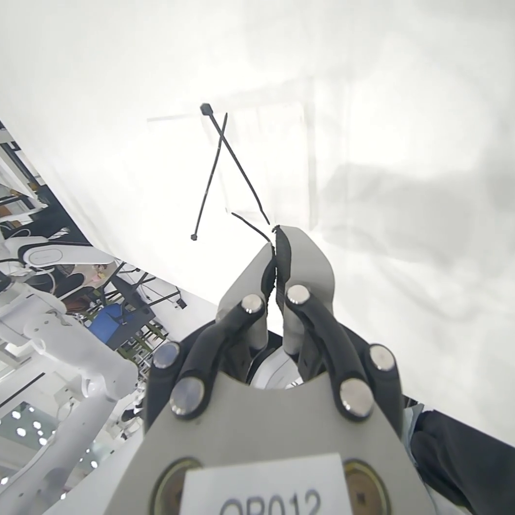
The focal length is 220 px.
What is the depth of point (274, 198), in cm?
17.6
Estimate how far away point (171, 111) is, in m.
0.184
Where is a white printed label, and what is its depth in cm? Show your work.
Position in the image: (309, 485)
Opposite edges: (184, 484), (345, 484)
Span in pixels = 345 - 184 = 161 px
Physical span ≈ 3.2 cm
Distance from the camera = focal length · physical span / span in pixels = 220 · 3.2 / 161 = 4.4 cm
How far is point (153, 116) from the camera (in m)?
0.199
